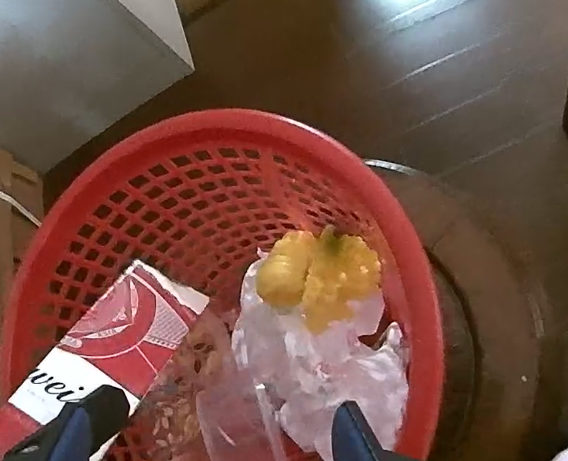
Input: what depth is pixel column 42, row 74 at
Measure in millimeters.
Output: It's roughly 878 mm from the lens.
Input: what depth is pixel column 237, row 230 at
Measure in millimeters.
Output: It's roughly 259 mm from the lens.
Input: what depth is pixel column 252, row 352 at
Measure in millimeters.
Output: It's roughly 229 mm from the lens.
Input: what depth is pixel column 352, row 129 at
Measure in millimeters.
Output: It's roughly 861 mm from the lens.
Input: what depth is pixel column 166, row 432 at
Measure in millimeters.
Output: It's roughly 234 mm from the lens.
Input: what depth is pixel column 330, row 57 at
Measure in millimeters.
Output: It's roughly 939 mm from the lens.
